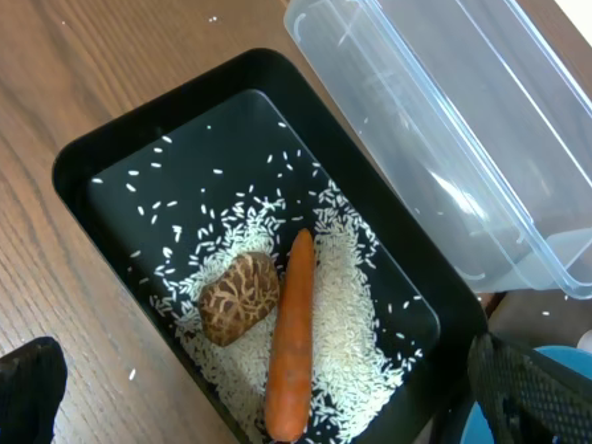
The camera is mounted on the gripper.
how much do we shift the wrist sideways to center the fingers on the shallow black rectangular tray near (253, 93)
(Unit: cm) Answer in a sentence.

The arm's lateral step to align the jaws with the shallow black rectangular tray near (253, 93) is 1.2 centimetres to the left.

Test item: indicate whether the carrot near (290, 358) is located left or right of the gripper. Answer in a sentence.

To center on the carrot near (290, 358), the arm must translate right.

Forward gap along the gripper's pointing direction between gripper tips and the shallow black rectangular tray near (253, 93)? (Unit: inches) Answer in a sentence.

Along where the gripper points, the separation between its tips and the shallow black rectangular tray near (253, 93) is 11.1 inches.

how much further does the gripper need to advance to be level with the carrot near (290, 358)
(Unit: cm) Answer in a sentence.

Measured along the approach axis, the fingertips are short of the carrot near (290, 358) by 12.9 centimetres.

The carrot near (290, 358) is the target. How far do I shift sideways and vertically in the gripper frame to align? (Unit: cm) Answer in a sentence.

The in-plane displacement from the gripper axis to the carrot near (290, 358) amounts to 1.4 centimetres to the right and 13.2 centimetres down.

